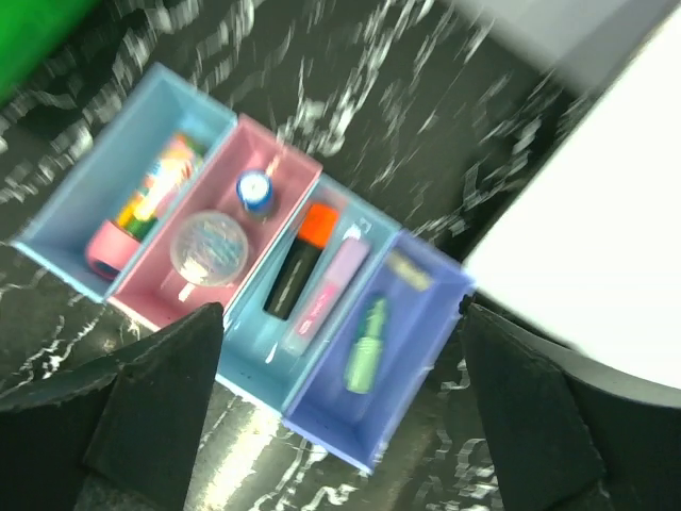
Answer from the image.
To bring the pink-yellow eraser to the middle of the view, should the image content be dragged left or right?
Right
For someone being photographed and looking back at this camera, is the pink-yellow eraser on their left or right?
Right
